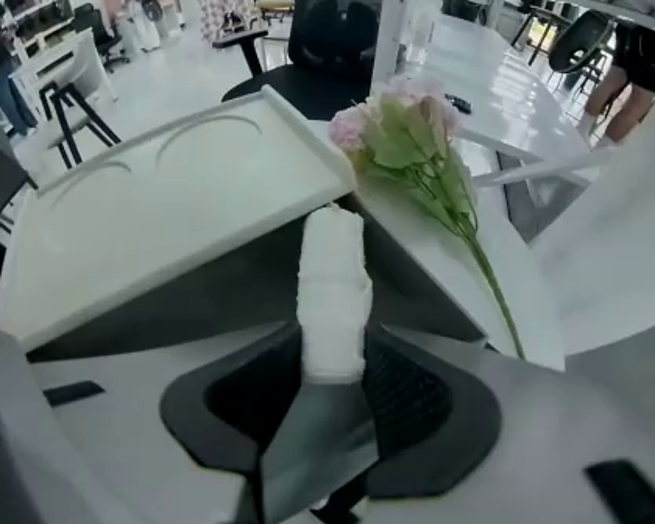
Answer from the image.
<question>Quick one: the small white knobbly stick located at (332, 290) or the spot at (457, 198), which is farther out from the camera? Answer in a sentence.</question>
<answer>Depth comparison of the spot at (457, 198) and the small white knobbly stick located at (332, 290): the farther is the spot at (457, 198).</answer>
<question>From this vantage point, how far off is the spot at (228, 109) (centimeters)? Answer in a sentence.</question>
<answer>The camera is separated from the spot at (228, 109) by 16.5 cm.</answer>
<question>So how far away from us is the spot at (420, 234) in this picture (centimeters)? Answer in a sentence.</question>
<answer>In camera coordinates, the spot at (420, 234) has a depth of 19.9 cm.</answer>
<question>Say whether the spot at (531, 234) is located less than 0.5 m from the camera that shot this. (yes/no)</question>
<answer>No</answer>
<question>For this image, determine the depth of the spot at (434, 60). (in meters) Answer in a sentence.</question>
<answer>The spot at (434, 60) appears at a camera distance of 0.528 m.</answer>
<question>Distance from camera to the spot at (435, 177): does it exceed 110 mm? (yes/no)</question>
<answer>Yes</answer>
